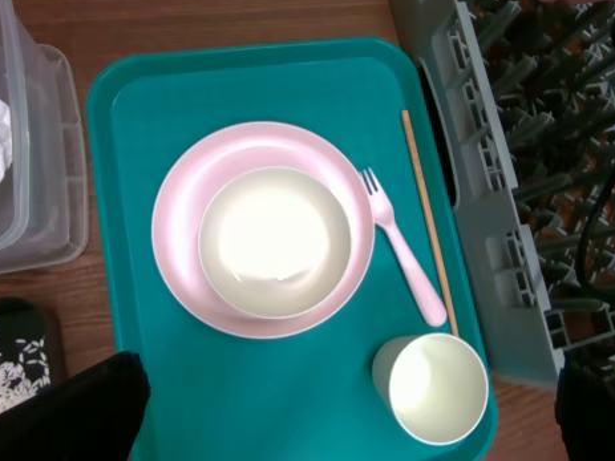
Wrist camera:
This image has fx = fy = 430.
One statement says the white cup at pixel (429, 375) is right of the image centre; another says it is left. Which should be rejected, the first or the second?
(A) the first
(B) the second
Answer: B
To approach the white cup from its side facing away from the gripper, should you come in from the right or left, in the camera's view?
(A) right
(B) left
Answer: A
